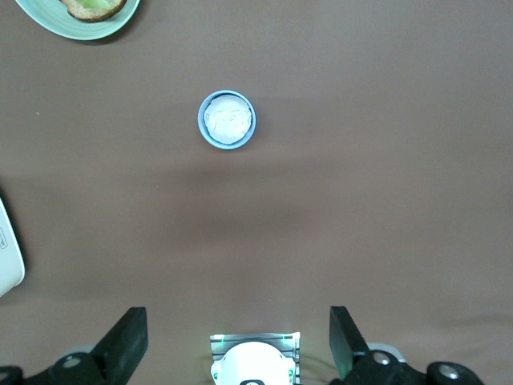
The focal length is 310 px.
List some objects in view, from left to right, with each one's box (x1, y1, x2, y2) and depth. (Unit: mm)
1. white plastic device: [0, 199, 25, 297]; 567 mm
2. light green plate: [16, 0, 139, 40]; 454 mm
3. small blue bowl: [198, 90, 256, 150]; 433 mm

